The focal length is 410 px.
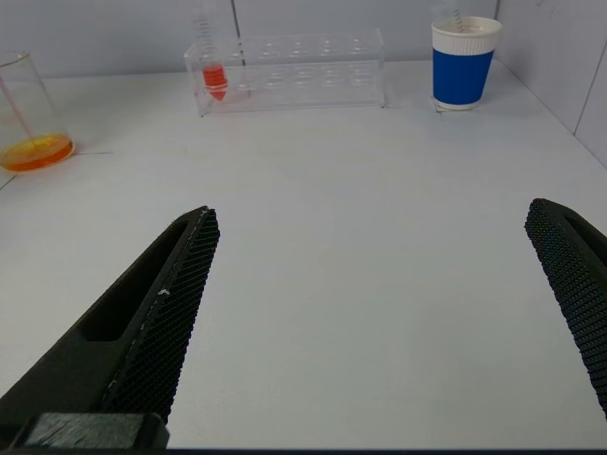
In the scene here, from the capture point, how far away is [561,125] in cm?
44.0

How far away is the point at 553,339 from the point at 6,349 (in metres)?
0.343

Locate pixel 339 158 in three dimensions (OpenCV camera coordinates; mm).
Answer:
(38, -71, 425)

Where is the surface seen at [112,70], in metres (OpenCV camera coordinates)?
(-0.308, -0.256, 0.701)

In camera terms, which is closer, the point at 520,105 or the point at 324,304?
the point at 324,304

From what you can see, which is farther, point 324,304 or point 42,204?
point 42,204

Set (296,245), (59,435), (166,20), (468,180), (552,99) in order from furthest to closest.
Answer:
(166,20) → (552,99) → (468,180) → (296,245) → (59,435)

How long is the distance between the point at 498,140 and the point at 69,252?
1.385 ft

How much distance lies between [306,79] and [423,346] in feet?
1.379

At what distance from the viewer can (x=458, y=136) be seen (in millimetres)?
442

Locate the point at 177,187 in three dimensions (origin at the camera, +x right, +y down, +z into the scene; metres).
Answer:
(-0.120, -0.039, 0.411)

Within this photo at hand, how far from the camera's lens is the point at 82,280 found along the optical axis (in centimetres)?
32.1

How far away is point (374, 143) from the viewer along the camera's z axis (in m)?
0.445

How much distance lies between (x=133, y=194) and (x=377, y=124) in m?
0.272

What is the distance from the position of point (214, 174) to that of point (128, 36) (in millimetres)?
387

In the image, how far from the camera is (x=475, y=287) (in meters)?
0.274

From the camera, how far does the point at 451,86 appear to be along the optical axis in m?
0.468

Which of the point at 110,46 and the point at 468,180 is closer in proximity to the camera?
the point at 468,180

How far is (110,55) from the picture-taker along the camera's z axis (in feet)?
2.249

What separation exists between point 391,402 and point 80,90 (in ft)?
2.149

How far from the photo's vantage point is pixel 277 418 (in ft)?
0.720

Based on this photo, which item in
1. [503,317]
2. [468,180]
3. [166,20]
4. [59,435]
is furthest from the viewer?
[166,20]

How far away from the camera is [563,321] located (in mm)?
244
